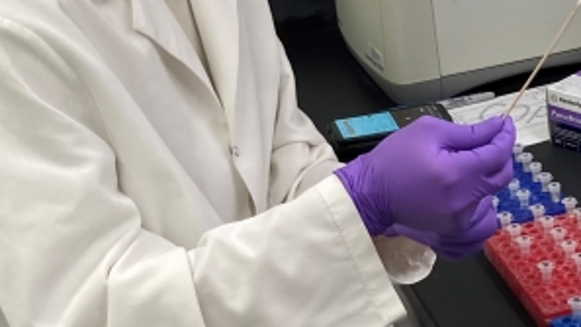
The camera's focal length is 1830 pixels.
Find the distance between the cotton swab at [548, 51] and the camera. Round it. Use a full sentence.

The scene depth at the cotton swab at [548, 51] is 5 feet.

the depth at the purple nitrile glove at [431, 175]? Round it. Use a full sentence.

From the viewpoint of this photo, the purple nitrile glove at [431, 175] is 5 feet away.

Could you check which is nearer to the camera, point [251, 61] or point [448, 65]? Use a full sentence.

Weighing point [251, 61] against point [448, 65] for camera distance, the nearer is point [251, 61].

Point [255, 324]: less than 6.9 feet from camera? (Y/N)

Y.

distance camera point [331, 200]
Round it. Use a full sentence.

Relative to the camera, point [331, 200] sits at a depth of 5 feet.

